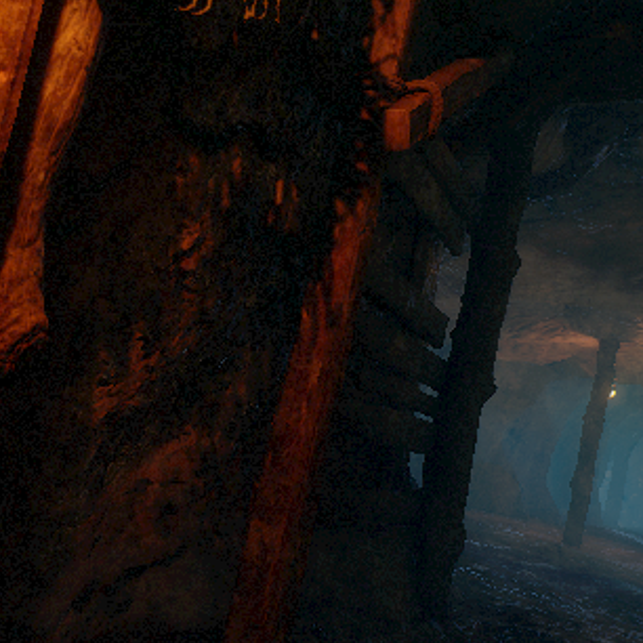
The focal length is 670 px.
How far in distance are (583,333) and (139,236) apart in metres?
16.2

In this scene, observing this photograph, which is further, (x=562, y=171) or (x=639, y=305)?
(x=639, y=305)

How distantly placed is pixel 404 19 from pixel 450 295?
38.3 feet

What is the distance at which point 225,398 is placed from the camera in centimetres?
394

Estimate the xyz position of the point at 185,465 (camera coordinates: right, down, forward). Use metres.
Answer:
(-0.79, 0.83, 3.76)

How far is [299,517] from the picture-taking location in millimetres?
3084

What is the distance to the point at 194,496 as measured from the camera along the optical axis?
3.80 meters

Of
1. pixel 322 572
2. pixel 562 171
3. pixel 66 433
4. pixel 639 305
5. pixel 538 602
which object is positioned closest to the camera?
pixel 66 433

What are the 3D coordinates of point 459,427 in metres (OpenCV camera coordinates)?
(0.98, 0.82, 5.37)

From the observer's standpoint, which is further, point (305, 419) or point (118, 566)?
point (118, 566)

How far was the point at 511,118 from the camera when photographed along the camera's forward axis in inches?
199

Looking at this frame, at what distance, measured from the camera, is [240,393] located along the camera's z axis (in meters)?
4.05

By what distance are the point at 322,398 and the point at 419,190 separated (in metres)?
1.80

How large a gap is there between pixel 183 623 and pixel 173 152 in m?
2.68

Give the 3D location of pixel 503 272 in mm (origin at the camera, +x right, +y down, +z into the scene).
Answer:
(1319, -362, 5531)

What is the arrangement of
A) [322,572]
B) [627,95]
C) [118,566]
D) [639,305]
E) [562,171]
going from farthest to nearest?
[639,305] > [562,171] > [627,95] > [322,572] > [118,566]

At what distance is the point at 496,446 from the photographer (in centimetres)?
2364

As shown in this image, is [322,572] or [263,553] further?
[322,572]

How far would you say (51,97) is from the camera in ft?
6.04

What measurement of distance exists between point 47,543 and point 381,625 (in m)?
2.60

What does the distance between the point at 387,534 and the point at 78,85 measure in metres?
4.02

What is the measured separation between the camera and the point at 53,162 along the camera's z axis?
188 centimetres

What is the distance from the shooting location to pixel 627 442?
3016cm
